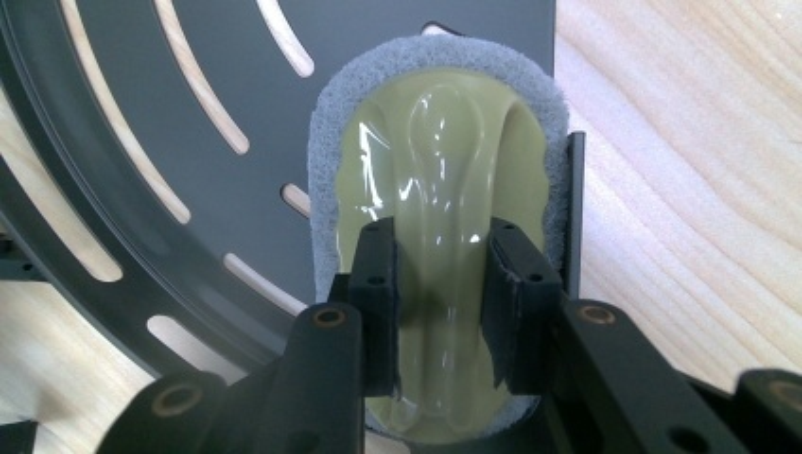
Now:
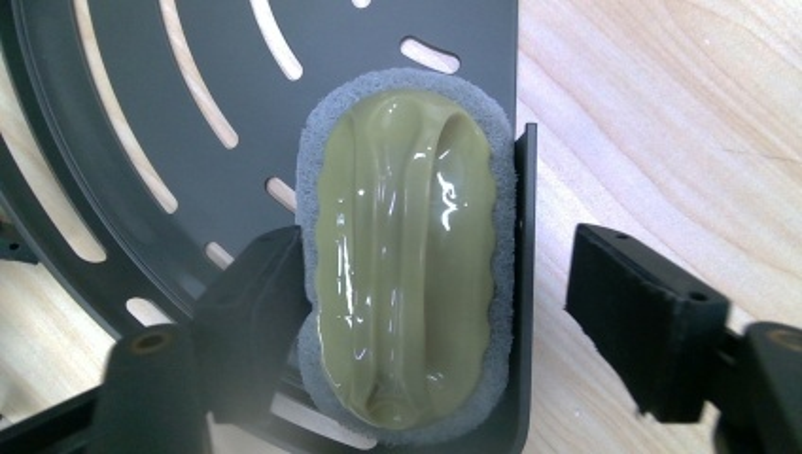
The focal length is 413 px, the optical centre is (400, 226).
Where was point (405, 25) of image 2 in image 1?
[427, 11]
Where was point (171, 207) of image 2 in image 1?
[184, 217]
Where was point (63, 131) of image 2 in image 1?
[64, 140]
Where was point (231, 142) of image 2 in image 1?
[242, 147]
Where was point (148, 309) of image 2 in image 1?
[171, 327]
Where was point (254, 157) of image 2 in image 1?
[267, 163]
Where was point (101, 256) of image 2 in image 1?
[116, 272]
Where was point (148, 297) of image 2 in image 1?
[170, 315]
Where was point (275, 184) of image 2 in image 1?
[291, 191]
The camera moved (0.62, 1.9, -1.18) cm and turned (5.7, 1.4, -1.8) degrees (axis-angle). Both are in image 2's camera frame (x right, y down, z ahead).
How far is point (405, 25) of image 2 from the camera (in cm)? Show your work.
Match in image 1: (427, 11)
Lens distortion: small
Without the rotation = (427, 11) rotated by (-5.7, -1.4, 1.8) degrees = (422, 62)
Parallax in y = 62 - 25 = 37 px
Pixels from centre = 62 - 226 = -164 px
Depth = (focal length * move down - pixels from centre * move ahead) / parallax = (413 * 1.9 - (-164) * (-1.18)) / 37 = (784.7 - 193.52) / 37 = 591.18 / 37 = 16.0 cm
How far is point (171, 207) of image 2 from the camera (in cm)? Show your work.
Match in image 1: (184, 217)
Lens distortion: small
Without the rotation = (184, 217) rotated by (-5.7, -1.4, 1.8) degrees = (170, 251)
Parallax in y = 251 - 207 = 44 px
Pixels from centre = 251 - 226 = 25 px
Depth = (focal length * move down - pixels from centre * move ahead) / parallax = (413 * 1.9 - 25 * (-1.18)) / 44 = (784.7 - (-29.5)) / 44 = 814.2 / 44 = 18.5 cm
